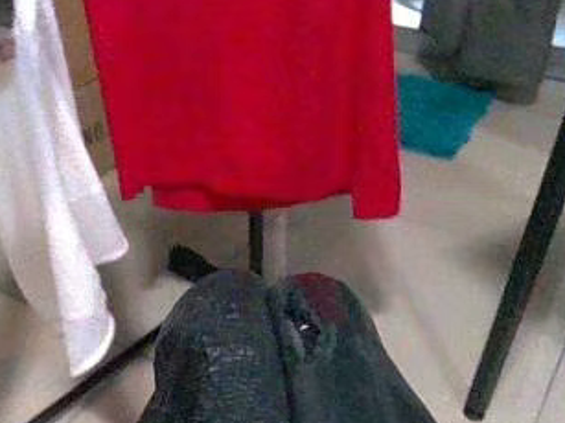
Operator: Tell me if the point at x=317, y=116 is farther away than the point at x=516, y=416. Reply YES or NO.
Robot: NO.
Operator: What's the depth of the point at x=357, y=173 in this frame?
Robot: About 91.1 cm.
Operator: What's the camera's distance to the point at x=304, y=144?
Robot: About 90.7 cm.
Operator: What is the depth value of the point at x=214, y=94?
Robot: About 89.7 cm.
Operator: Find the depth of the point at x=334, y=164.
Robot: About 91.6 cm.
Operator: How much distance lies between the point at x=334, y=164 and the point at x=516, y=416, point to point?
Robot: About 44.0 cm.
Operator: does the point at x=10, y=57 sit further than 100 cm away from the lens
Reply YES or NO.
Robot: NO.
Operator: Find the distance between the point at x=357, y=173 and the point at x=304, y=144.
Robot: About 7.3 cm.
